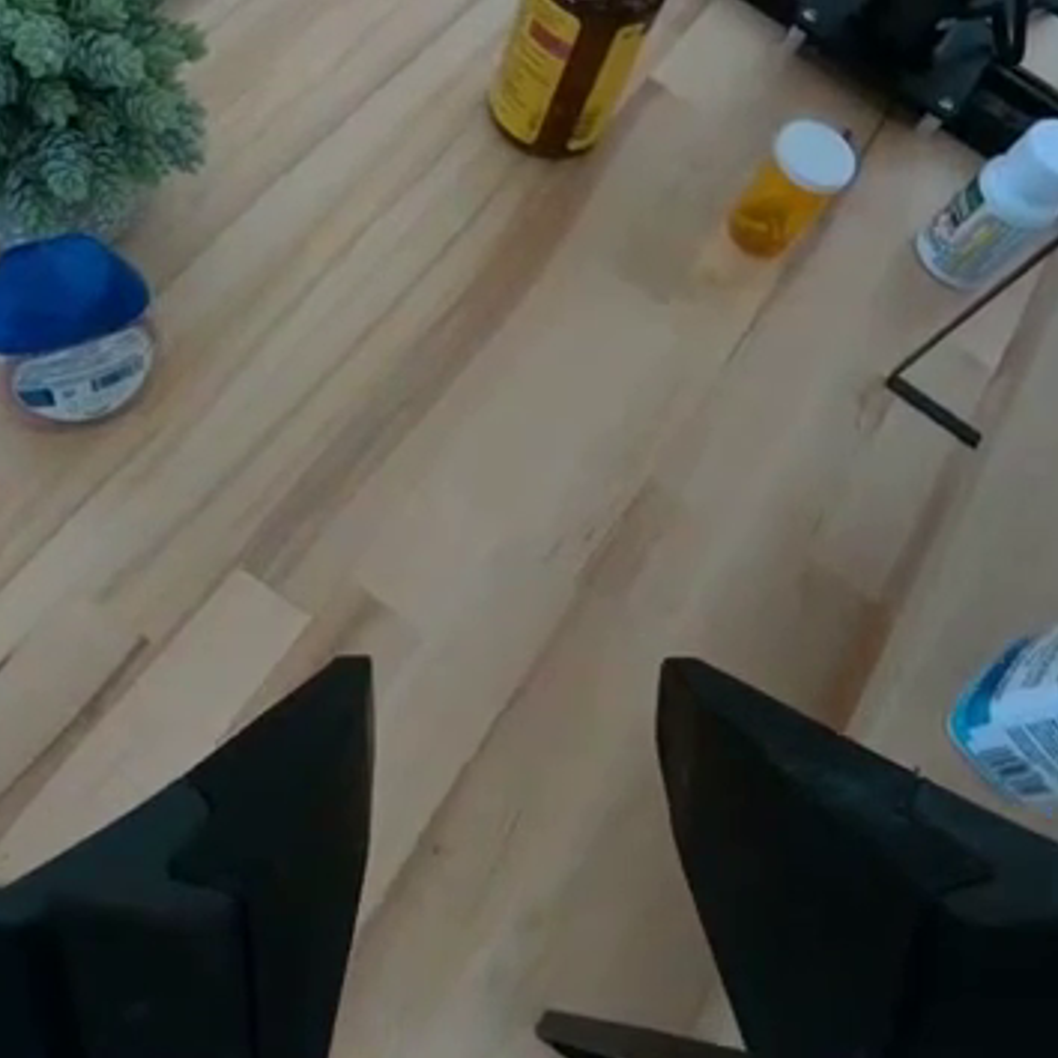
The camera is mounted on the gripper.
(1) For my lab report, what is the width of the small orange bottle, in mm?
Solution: 43 mm
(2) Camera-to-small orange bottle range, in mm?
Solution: 534 mm
